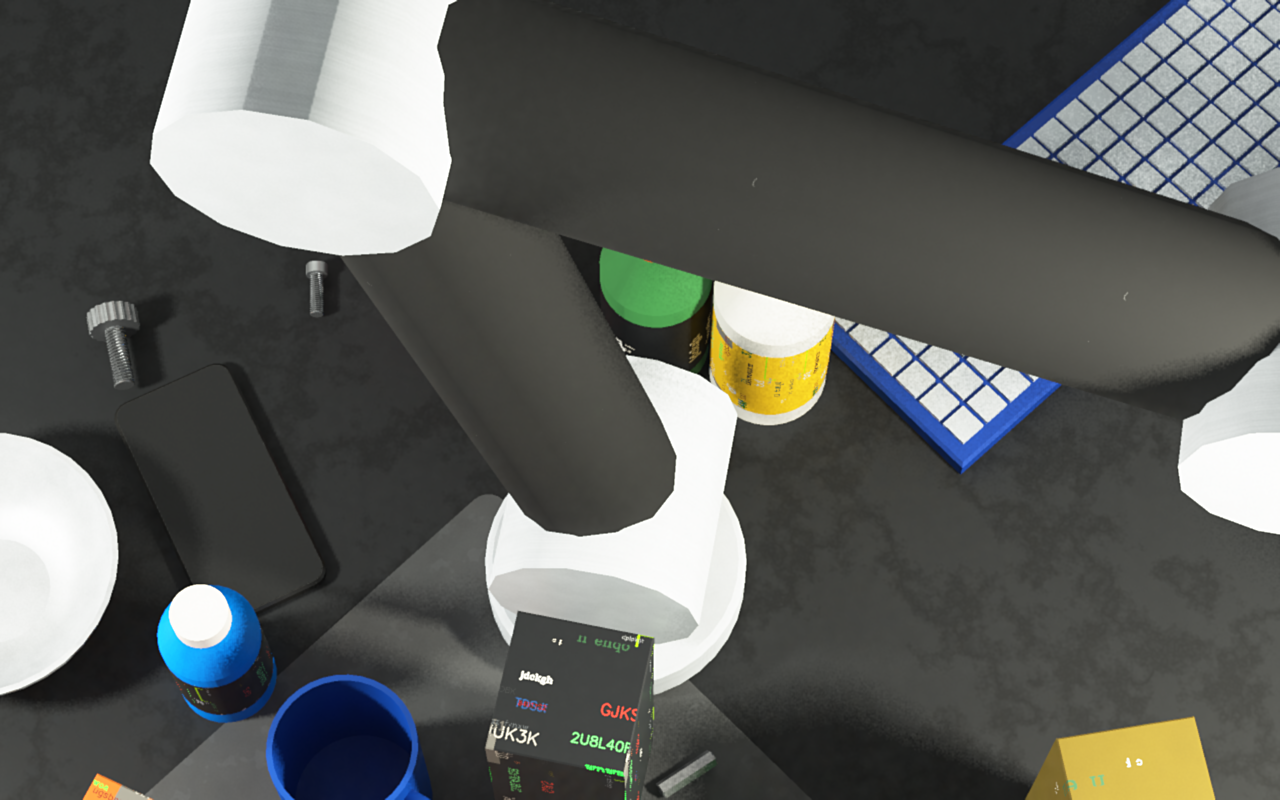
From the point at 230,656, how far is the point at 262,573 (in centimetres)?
10.6

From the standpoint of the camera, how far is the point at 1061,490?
1.540 metres

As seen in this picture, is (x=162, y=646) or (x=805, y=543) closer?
(x=162, y=646)

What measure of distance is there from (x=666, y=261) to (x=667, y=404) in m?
0.333

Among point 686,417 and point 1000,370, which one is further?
point 1000,370

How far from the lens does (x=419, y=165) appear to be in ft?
3.199

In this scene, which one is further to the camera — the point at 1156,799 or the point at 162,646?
the point at 162,646

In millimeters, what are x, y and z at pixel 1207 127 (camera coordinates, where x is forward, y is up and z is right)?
(1612, 161, 336)

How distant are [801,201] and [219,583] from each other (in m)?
0.599

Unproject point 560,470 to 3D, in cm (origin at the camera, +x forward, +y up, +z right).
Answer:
(127.3, -3.3, -3.7)

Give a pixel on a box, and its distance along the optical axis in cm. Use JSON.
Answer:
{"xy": [572, 713], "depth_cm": 130.1}

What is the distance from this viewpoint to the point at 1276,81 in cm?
162.7

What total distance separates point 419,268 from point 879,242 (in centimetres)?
19.1

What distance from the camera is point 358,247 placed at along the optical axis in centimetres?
103.9

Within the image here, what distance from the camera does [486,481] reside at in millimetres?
1543

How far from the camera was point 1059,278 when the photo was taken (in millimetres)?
1040

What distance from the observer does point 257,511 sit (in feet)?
5.009

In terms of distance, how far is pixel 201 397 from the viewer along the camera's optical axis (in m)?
1.554
